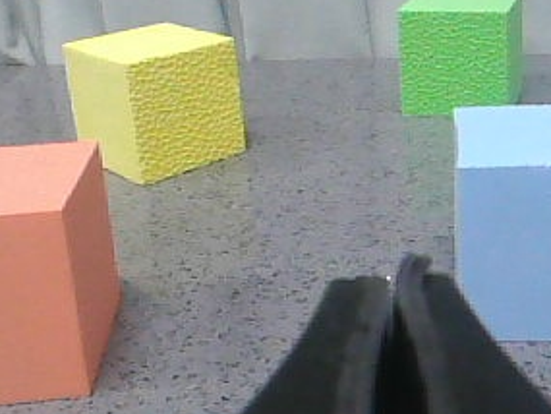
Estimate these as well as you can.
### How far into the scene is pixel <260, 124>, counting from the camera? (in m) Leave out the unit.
0.533

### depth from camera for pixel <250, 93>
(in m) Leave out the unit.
0.589

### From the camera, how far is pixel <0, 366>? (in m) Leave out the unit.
0.301

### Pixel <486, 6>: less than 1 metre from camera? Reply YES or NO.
YES.

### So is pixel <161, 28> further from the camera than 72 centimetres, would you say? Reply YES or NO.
NO.

